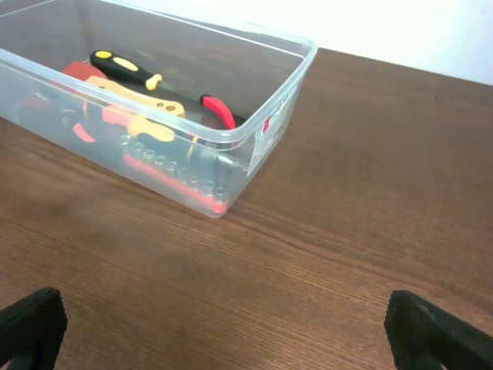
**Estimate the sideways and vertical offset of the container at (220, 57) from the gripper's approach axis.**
Left: 0.8cm, up: 4.5cm

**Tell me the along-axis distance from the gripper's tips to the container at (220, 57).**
32.9cm

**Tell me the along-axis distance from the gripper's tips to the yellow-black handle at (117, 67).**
36.9cm

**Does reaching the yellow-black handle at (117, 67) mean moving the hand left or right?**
Left

